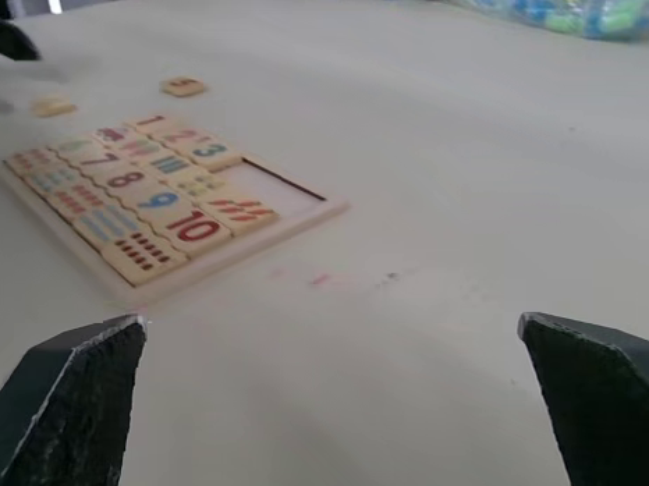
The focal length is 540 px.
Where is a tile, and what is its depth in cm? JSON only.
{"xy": [32, 160], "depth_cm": 34.4}
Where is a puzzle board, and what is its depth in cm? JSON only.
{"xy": [152, 199], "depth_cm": 29.2}
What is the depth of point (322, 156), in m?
0.33
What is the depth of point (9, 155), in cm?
36.1
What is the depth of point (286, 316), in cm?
21.6
